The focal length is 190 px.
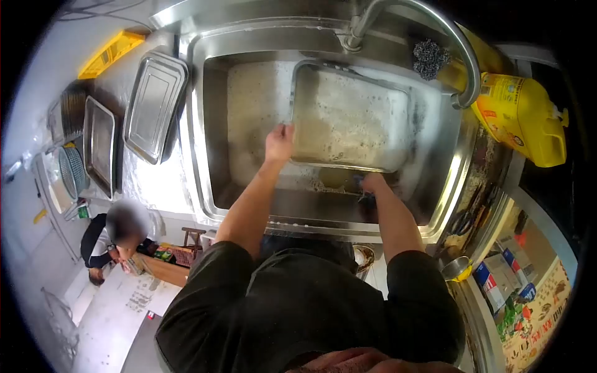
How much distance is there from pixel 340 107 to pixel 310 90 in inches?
3.93

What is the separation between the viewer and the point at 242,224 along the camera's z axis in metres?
0.37

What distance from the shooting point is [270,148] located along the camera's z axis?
0.46 meters

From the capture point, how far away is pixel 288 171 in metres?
0.64

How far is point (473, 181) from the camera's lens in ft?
1.24

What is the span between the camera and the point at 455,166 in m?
0.38

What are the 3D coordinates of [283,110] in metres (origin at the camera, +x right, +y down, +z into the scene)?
(-0.025, -0.250, 0.538)

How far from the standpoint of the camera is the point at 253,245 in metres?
0.38

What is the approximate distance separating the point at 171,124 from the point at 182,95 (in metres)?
0.08

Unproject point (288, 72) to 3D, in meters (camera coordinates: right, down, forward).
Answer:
(-0.011, -0.349, 0.476)

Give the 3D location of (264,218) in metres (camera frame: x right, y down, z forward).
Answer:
(-0.061, 0.056, 0.425)

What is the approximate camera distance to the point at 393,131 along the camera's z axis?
1.708ft

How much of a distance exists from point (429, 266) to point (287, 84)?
572 millimetres

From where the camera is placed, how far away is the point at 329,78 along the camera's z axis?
45.5cm

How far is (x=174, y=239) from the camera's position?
1.77 meters

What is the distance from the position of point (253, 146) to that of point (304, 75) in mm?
277

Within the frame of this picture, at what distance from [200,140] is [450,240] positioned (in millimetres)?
861
